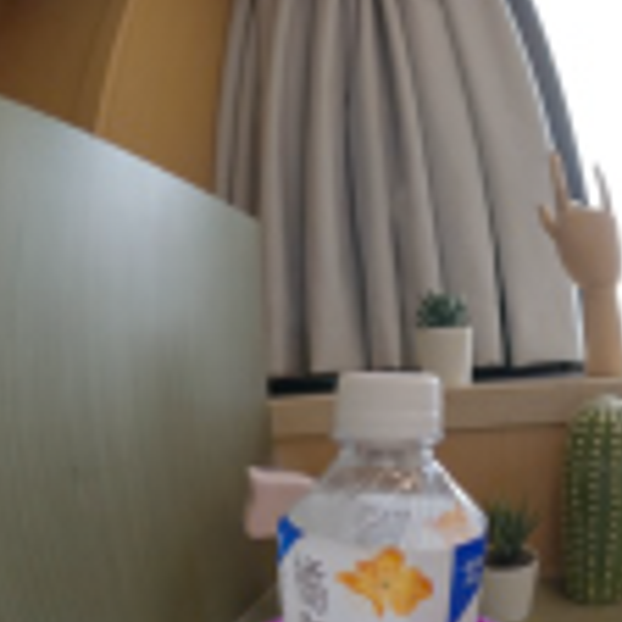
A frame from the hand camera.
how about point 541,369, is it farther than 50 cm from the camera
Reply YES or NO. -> YES.
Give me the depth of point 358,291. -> 77.7 cm.
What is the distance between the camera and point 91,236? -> 29.7 cm.
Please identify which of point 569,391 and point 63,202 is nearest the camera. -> Point 63,202.
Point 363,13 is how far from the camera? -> 88.1 cm.
